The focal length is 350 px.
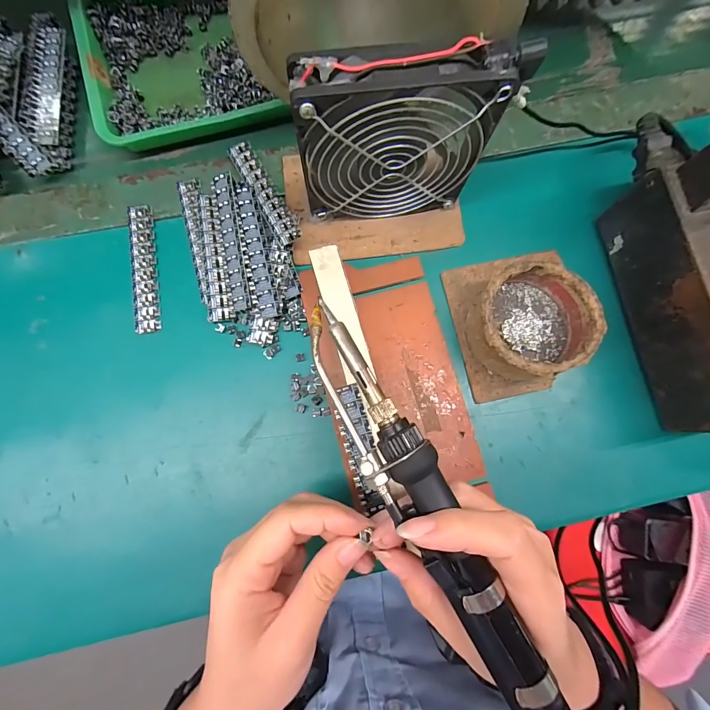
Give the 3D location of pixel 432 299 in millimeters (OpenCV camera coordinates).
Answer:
(62, -45, 282)

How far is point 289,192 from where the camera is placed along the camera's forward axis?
0.30 metres

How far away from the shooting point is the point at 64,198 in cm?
29.4

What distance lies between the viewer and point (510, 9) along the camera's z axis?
0.21 m

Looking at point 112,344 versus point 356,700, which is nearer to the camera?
point 356,700

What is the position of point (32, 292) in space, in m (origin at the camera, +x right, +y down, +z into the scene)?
(-0.262, -0.051, 0.284)

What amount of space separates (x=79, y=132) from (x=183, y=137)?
102 mm

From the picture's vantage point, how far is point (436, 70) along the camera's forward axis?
18.1cm

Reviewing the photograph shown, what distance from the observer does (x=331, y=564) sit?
0.17 m

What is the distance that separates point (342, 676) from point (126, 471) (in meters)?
0.20

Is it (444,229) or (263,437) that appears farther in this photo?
(444,229)

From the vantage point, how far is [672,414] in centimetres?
25.6

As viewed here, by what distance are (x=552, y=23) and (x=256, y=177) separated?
33.6 centimetres

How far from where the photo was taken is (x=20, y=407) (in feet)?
0.87

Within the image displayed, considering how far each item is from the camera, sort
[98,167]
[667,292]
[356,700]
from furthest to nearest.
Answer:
1. [98,167]
2. [667,292]
3. [356,700]

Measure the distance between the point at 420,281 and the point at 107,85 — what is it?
0.32m

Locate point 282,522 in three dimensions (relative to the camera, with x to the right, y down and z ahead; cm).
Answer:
(-3.4, 7.9, 16.5)

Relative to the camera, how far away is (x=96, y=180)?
303 mm

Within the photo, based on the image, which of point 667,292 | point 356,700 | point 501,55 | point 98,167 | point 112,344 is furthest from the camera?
point 98,167

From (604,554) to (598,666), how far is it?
1.287 ft

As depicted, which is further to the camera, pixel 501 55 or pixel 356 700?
pixel 356 700

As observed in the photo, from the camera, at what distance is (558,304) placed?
0.920 ft

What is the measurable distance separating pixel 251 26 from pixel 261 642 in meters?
0.34
